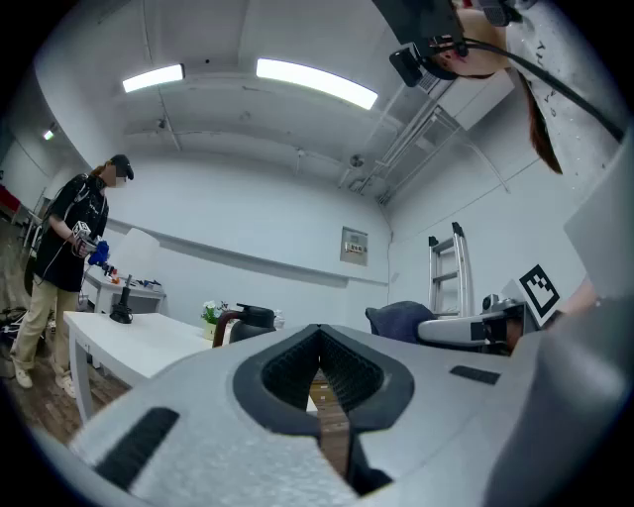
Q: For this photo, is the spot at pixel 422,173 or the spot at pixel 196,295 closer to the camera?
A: the spot at pixel 196,295
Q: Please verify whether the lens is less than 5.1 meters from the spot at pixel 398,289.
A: yes
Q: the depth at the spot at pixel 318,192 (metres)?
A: 2.43 meters
